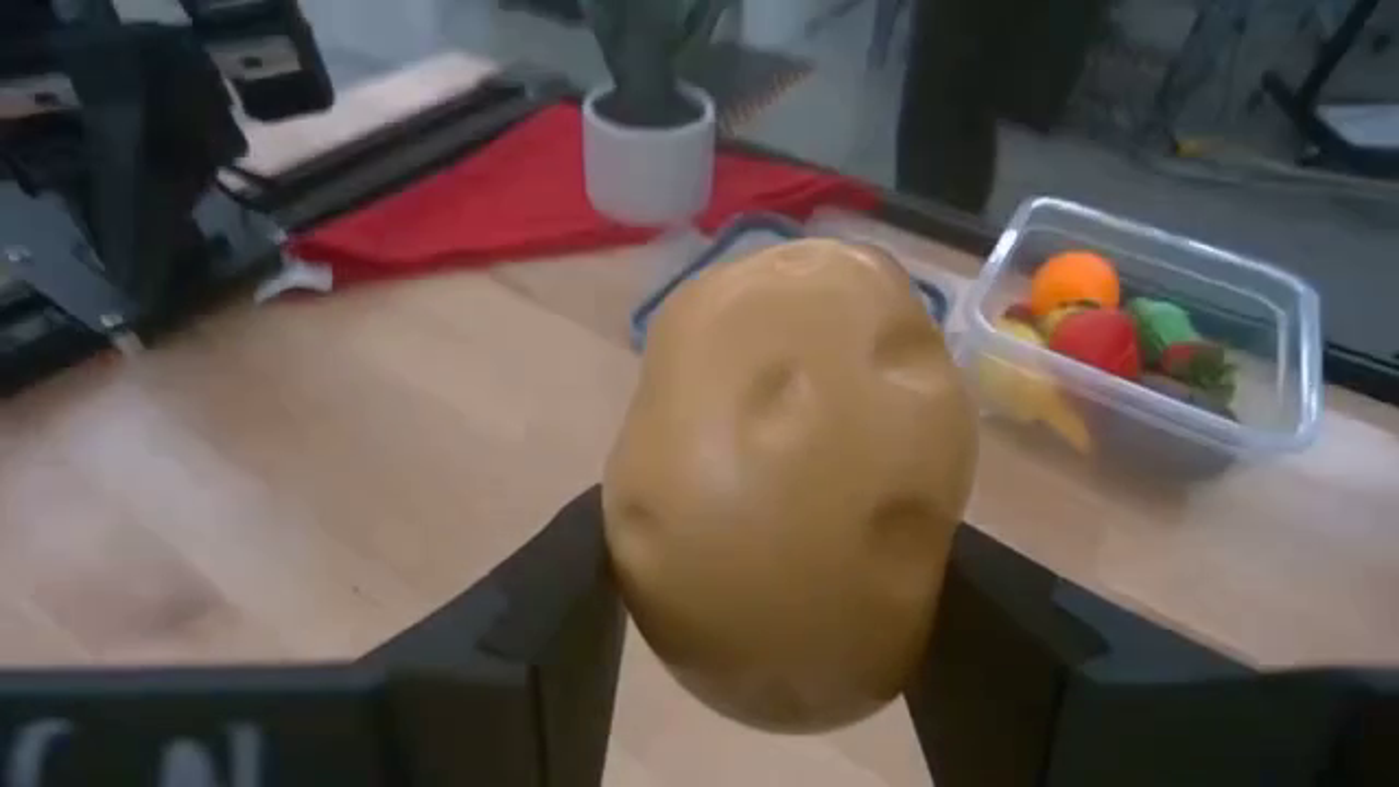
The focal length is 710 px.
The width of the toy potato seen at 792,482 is 4.2 centimeters.
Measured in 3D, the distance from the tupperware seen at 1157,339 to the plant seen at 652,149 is 34.6 centimeters.
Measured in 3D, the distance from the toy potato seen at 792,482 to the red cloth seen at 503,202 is 52.2 centimeters.
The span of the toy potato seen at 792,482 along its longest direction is 6.1 centimeters.
